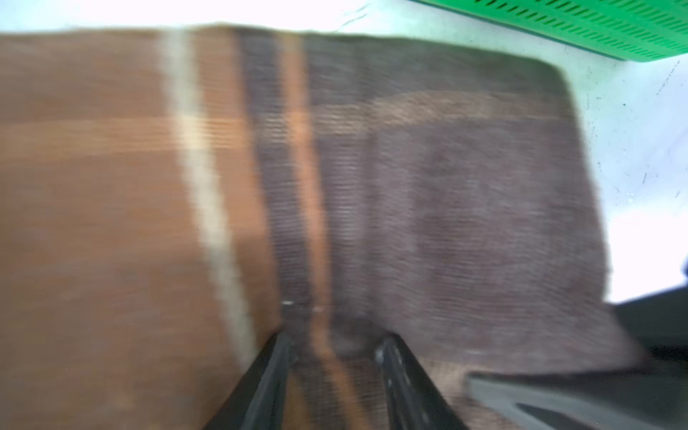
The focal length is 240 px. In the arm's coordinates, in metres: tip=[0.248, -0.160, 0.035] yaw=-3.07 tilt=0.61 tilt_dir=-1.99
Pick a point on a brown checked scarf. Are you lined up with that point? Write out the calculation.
Brown checked scarf: at (247, 182)
Going straight down, the gripper lands at: (337, 343)
Error right in the image ≈ -0.036 m
Error up in the image ≈ 0.061 m
Image right, in the arm's axes = (cos(yaw), sin(yaw)) = (cos(-3.07), sin(-3.07)) = (-0.997, -0.072)
Image up, in the arm's axes = (-sin(yaw), cos(yaw)) = (0.072, -0.997)
Move = error right × image right + error up × image up = -0.036 × (-0.997, -0.072) + 0.061 × (0.072, -0.997) = (0.040, -0.058) m
Goal = tip + move = (0.248, -0.160) + (0.040, -0.058) = (0.288, -0.218) m
Distance to move = √(0.040² + (-0.058)²) = 0.070 m
Lined up (within 0.02 m)? 0.070 ≥ 0.02, so no
